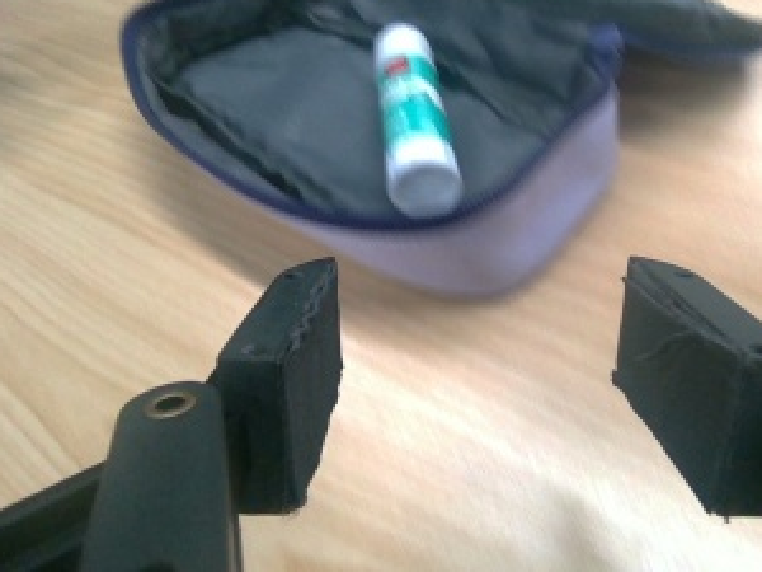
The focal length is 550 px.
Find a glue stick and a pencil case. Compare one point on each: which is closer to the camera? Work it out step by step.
Glue stick: pixel (425, 186), depth ≈ 18.7 cm
Pencil case: pixel (250, 69), depth ≈ 27.3 cm
Depths: 18.7 < 27.3
Answer: glue stick
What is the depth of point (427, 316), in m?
0.178
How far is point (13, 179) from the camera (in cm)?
25.3
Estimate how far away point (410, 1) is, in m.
0.272
